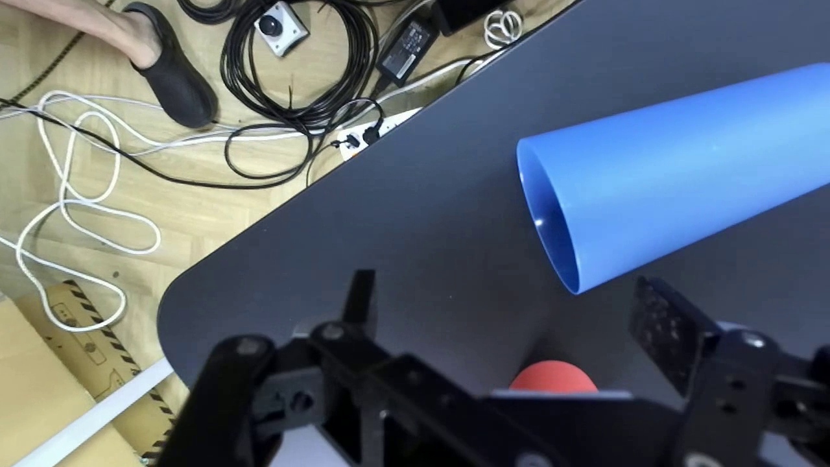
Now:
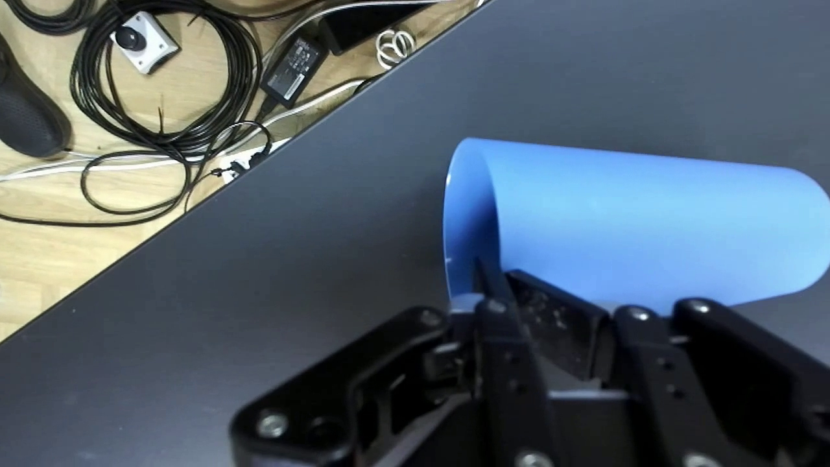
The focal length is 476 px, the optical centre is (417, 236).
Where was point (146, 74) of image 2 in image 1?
[281, 56]
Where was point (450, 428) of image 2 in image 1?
on the gripper
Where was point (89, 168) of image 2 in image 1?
[231, 139]
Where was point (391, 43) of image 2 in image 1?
[499, 23]
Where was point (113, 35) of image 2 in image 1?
[256, 22]
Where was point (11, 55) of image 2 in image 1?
[176, 42]
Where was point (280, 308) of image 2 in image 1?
[411, 237]
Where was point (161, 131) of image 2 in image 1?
[290, 107]
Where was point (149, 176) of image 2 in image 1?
[278, 146]
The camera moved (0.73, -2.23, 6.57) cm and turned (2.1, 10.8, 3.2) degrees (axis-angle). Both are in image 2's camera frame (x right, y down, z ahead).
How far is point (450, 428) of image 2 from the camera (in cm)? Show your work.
Same point in image 1: it moves with the camera, so can't triangulate
Depth ≈ 8.8 cm
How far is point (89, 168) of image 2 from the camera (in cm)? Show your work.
Same point in image 1: (231, 139)
Lens distortion: small
With the camera's turn undone = (231, 139) rotated by (-2.1, -10.8, -3.2) degrees = (114, 162)
Parallax in x = 114 - 89 = 25 px
Pixels from centre = 114 - 417 = -303 px
Depth = (focal length · move right - pixels from centre · move ahead) / parallax = (476 · 0.73 - (-303) · 6.57) / 25 = (347.48 - (-1990.71)) / 25 = 2338.19 / 25 = 93.5 cm
